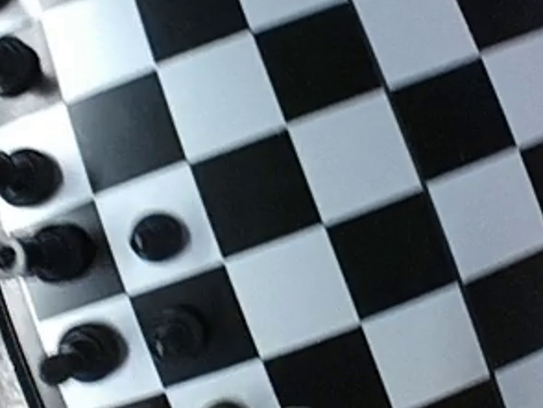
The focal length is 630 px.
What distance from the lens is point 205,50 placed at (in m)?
0.19

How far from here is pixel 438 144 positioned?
0.612 ft

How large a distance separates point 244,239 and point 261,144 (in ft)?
0.09

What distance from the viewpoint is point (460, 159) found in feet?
0.61

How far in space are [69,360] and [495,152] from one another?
0.14 metres

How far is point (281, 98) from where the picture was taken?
0.619 ft

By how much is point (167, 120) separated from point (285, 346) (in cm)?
7.7

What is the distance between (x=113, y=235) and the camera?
19.0 cm

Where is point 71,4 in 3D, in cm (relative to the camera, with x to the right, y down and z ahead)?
(-6.6, -6.4, 19.3)

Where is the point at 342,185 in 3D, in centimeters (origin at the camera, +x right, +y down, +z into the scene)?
(2.1, -0.5, 18.7)

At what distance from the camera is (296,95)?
7.42 inches

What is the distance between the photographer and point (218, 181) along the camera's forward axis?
0.19 metres

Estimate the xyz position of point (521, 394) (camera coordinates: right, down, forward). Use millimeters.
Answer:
(78, 62, 184)

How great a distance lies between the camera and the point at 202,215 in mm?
189

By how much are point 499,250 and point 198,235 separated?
91 millimetres

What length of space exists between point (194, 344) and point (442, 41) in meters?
0.12

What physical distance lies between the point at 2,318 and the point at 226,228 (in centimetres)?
8.0

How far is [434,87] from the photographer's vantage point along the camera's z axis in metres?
0.19
